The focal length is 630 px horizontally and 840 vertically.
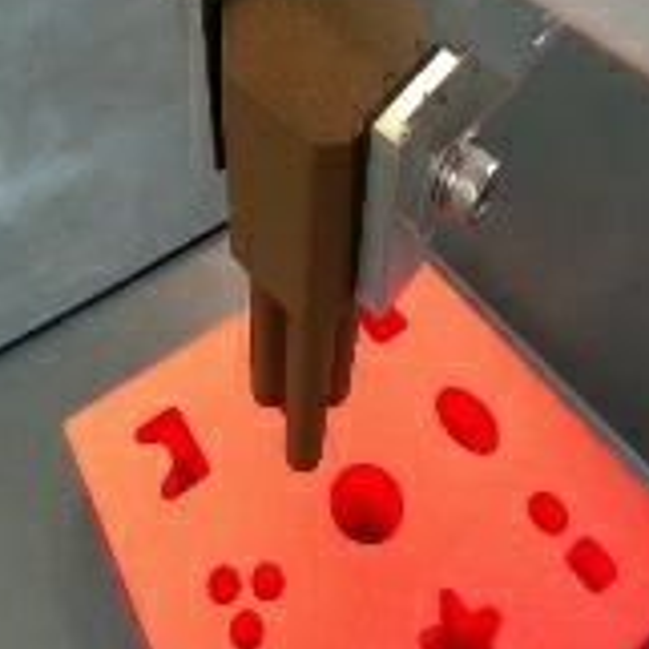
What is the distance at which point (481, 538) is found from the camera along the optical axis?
30.1 centimetres

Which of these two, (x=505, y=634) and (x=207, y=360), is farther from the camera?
(x=207, y=360)

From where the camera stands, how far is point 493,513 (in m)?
0.308

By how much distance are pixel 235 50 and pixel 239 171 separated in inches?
0.71

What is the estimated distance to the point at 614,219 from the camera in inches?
14.48

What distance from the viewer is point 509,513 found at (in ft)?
1.012

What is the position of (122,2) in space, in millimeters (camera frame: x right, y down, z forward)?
(-155, -186, 471)

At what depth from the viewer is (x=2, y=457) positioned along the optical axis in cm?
37.2

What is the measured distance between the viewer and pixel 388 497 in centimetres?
32.2

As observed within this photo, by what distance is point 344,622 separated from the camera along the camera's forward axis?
0.275 m

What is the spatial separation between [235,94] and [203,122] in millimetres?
23

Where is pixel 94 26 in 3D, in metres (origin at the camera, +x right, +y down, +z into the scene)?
(-0.173, -0.169, 0.460)

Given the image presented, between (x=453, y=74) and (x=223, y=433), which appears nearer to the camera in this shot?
(x=453, y=74)

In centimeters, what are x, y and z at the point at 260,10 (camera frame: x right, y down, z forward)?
(-1.3, -4.7, 12.5)

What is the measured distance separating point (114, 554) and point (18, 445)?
0.131 m

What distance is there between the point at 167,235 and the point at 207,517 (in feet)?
0.714

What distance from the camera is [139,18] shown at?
1.563ft

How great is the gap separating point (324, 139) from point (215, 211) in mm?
393

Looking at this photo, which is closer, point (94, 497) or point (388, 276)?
point (388, 276)

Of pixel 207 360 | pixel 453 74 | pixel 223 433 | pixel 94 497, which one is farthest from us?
pixel 207 360

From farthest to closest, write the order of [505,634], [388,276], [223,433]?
[223,433], [505,634], [388,276]

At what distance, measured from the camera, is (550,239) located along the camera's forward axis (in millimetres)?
403

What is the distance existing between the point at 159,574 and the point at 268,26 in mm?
218
